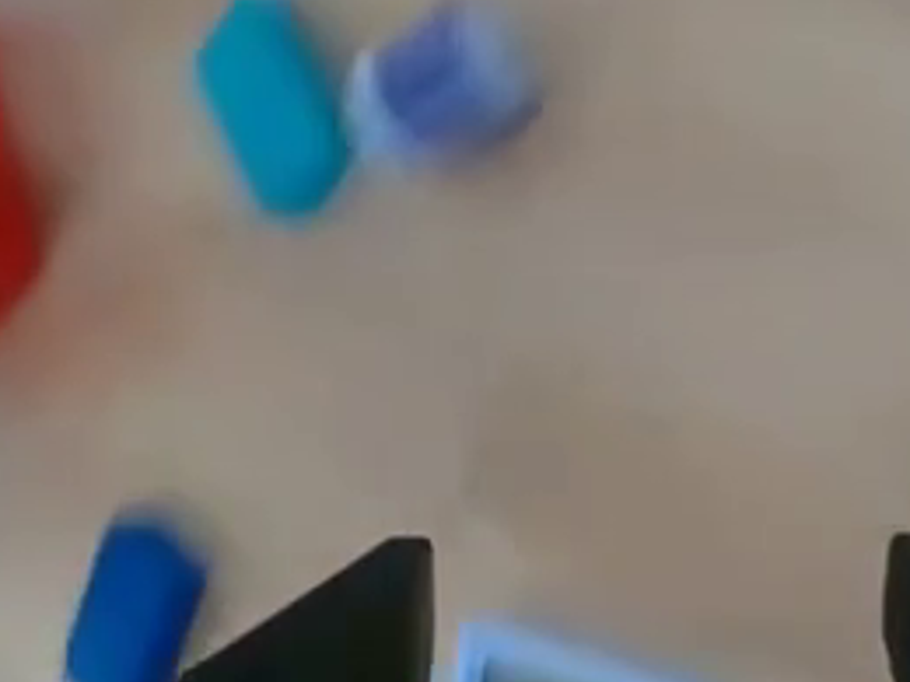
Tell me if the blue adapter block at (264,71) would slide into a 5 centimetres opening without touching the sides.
yes
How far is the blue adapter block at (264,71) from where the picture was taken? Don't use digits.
thirty-three centimetres
